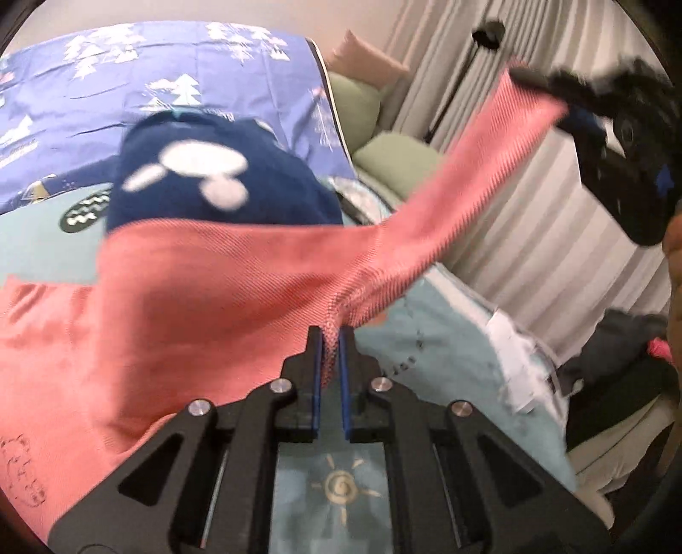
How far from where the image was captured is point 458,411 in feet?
0.203

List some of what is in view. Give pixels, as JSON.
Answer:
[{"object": "purple sheet", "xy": [141, 85]}, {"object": "navy garment", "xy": [222, 183]}, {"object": "light blue bedspread", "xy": [452, 341]}, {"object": "pink garment", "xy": [205, 290]}]

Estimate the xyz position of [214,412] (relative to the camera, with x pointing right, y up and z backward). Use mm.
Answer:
(-34, -42, -64)

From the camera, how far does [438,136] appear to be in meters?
1.041

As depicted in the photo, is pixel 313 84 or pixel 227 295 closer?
pixel 227 295

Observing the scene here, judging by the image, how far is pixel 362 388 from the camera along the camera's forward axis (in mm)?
78

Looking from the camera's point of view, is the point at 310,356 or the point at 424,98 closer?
the point at 310,356

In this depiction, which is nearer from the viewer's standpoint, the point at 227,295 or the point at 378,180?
the point at 227,295

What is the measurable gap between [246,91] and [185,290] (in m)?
0.821

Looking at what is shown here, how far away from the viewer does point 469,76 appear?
0.788m

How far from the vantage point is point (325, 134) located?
81.9 cm

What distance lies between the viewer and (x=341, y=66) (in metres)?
0.894

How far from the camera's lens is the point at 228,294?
0.121 m

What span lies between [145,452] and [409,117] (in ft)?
4.648

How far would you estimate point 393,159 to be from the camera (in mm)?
977

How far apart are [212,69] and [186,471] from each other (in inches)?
37.14

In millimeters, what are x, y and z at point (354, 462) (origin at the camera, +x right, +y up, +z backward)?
(17, -137, -150)

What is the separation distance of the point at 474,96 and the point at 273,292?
121.8 centimetres
